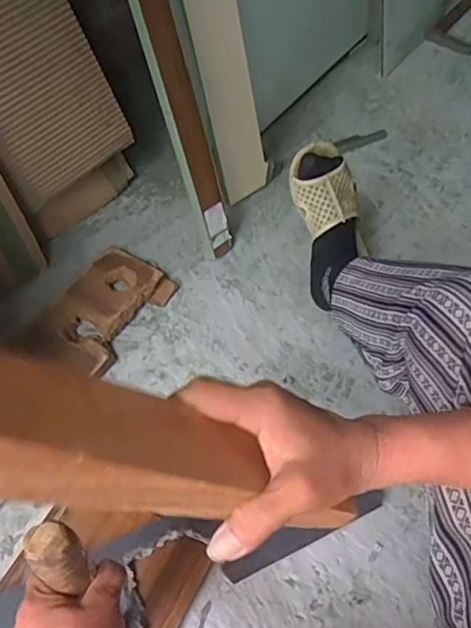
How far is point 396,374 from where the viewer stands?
505mm

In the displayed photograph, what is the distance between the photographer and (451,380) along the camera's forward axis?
407 millimetres

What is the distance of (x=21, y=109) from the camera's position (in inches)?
30.68

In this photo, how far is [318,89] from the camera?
1.123m

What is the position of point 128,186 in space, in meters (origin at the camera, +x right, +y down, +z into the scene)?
(-0.183, -0.218, 0.958)

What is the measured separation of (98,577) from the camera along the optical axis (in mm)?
401

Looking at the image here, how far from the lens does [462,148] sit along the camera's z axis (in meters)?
1.063

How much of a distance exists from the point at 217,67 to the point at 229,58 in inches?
0.98

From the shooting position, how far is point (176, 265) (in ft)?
2.823

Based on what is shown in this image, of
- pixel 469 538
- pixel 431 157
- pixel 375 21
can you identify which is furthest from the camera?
pixel 375 21

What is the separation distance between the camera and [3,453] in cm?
20.8

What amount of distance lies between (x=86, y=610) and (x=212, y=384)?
20.0 centimetres

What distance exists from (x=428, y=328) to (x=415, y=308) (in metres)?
0.032

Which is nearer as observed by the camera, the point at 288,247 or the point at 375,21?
the point at 288,247

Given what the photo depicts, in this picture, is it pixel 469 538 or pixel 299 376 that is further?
pixel 299 376

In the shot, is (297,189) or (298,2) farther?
(298,2)

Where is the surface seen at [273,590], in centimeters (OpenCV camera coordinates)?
(4.1, 30.1, 59.0)

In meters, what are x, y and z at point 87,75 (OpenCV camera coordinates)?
(-0.218, -0.350, 0.831)

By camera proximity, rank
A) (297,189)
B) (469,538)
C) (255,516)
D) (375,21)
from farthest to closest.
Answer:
(375,21), (297,189), (469,538), (255,516)

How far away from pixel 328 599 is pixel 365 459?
35.7cm

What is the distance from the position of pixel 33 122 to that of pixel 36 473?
2.277 feet

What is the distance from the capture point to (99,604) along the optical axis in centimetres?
38.1

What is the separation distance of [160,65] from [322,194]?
26.3 centimetres
